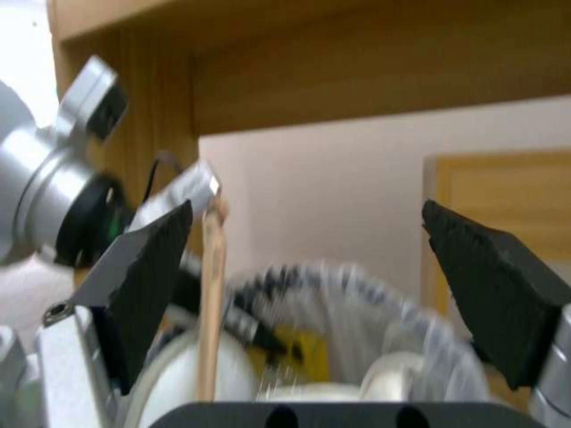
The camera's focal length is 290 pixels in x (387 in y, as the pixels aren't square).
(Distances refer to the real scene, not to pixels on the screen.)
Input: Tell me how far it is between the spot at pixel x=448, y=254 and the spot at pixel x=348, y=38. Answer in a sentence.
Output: The real-world distance between the spot at pixel x=448, y=254 and the spot at pixel x=348, y=38 is approximately 25.4 inches.
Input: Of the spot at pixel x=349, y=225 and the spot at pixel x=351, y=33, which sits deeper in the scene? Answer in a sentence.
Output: In terms of distance to the camera, between the spot at pixel x=349, y=225 and the spot at pixel x=351, y=33 the larger belongs to the spot at pixel x=349, y=225.
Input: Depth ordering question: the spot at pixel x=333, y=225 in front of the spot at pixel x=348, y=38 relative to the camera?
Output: no
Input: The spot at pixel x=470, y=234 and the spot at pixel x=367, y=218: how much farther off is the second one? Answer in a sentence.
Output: From the viewpoint, the spot at pixel x=367, y=218 is farther than the spot at pixel x=470, y=234 by approximately 33.9 inches.
